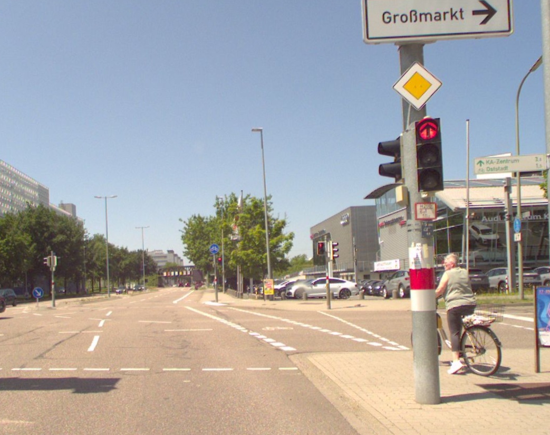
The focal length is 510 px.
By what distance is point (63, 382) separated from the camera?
683 centimetres

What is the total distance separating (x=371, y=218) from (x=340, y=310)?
57.1 metres

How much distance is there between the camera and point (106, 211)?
4987 centimetres

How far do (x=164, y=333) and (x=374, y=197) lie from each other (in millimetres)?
57803

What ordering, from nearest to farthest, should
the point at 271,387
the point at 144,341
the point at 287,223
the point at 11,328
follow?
the point at 271,387, the point at 144,341, the point at 11,328, the point at 287,223

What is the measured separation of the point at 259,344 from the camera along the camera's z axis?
11203 millimetres

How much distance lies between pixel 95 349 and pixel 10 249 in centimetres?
6318

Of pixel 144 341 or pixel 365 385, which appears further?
pixel 144 341

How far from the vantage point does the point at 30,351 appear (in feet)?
32.9

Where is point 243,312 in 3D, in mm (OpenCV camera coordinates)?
(-1402, 3981, 21408)

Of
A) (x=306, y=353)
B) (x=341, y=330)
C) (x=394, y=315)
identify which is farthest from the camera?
(x=394, y=315)

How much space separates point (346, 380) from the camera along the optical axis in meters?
7.19

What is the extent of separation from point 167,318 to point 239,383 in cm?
1275

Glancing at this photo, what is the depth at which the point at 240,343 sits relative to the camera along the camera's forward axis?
1120 cm

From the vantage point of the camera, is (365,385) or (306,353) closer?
(365,385)

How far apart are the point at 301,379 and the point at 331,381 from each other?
0.43 meters

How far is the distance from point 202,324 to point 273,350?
606 centimetres

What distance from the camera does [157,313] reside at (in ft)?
73.1

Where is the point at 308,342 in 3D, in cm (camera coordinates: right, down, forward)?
(70, 276, 1140)

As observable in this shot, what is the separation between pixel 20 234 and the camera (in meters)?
72.4

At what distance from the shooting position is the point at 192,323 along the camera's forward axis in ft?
53.7

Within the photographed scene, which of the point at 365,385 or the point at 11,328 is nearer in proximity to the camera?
the point at 365,385

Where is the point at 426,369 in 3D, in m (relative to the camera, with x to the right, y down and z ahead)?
(2.27, 2.33, 8.09)
